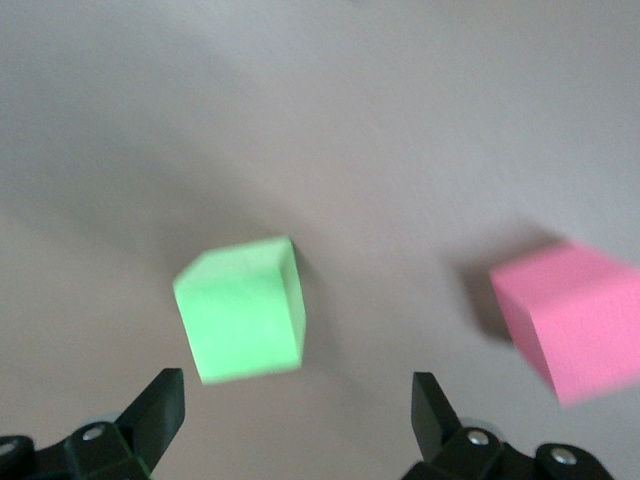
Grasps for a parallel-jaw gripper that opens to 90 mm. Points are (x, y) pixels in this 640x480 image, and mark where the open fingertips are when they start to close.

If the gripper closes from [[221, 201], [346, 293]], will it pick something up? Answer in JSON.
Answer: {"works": false, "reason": "slips"}

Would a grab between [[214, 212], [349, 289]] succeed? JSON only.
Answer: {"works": false, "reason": "slips"}

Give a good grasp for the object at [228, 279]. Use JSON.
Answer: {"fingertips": [[175, 281], [316, 332]]}

